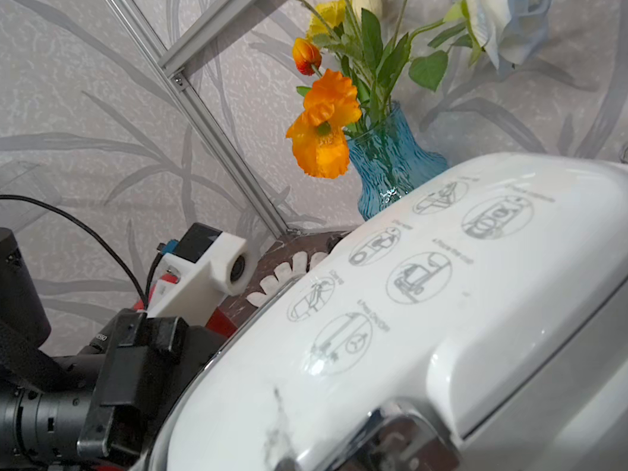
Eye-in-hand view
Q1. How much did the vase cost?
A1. The photo can't show what the vase cost, so I can't tell.

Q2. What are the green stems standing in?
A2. The green stems are standing in a blue glass vase.

Q3. Would you say the surface at [507, 439] or the surface at [283, 63] is farther from the camera?
A3. the surface at [283, 63]

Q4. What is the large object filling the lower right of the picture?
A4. It is a glossy white appliance with round printed diagrams on its top.

